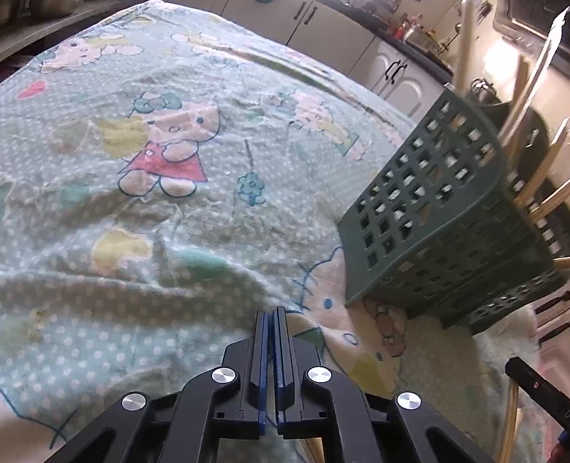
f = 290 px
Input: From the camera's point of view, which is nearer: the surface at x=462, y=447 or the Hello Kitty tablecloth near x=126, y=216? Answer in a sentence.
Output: Looking at the surface at x=462, y=447 and the Hello Kitty tablecloth near x=126, y=216, what sits nearer the lens is the surface at x=462, y=447.
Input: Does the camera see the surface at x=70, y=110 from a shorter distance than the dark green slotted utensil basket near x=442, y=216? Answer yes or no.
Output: no
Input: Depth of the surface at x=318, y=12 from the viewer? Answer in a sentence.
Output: The surface at x=318, y=12 is at a depth of 120.8 cm.
